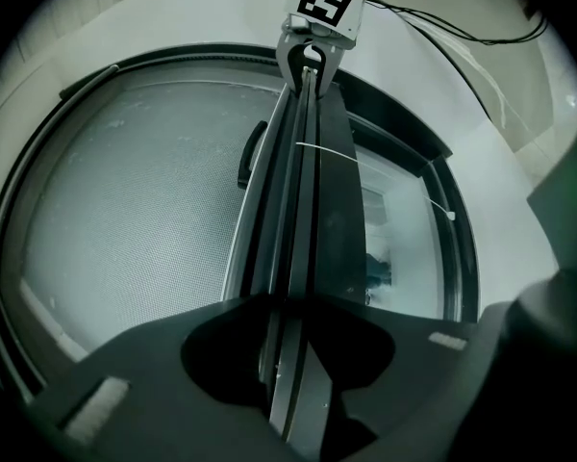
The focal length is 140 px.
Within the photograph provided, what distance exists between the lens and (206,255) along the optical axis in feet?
0.568

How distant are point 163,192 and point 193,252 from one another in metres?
0.111

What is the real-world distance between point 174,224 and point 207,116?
25.2cm

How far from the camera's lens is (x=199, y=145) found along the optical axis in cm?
21.6

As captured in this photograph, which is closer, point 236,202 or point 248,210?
point 248,210

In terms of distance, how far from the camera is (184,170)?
0.645 ft

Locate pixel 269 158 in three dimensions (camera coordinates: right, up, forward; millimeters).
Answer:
(-17, 67, 124)

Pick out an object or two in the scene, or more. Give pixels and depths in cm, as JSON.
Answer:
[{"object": "bar", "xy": [299, 176], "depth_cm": 12.5}]

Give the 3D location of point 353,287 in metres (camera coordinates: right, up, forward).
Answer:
(0.056, -0.048, 0.115)

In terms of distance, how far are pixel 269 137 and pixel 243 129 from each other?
0.586 ft

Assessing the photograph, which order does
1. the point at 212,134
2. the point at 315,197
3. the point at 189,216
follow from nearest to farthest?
the point at 315,197 < the point at 189,216 < the point at 212,134

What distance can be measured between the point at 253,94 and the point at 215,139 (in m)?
0.217

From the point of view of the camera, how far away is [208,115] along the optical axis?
0.244 meters

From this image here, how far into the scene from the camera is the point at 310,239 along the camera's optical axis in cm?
11.5

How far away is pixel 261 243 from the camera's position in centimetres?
10.7

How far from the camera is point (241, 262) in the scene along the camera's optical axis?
0.102 m

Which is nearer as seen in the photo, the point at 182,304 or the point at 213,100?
the point at 182,304

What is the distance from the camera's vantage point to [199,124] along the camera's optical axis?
9.11 inches
